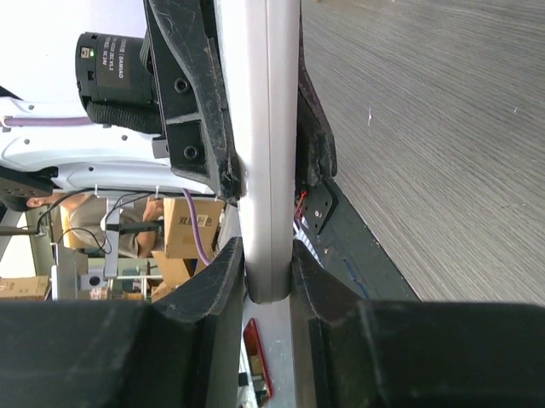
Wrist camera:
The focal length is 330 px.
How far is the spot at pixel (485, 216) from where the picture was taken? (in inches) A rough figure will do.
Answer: about 10 in
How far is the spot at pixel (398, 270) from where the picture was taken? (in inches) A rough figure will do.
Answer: about 13 in
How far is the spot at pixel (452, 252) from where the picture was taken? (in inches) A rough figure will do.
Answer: about 11 in
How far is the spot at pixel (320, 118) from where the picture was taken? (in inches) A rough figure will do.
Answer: about 4 in
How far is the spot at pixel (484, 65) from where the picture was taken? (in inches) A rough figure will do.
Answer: about 10 in
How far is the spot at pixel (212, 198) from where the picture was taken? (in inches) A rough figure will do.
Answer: about 33 in
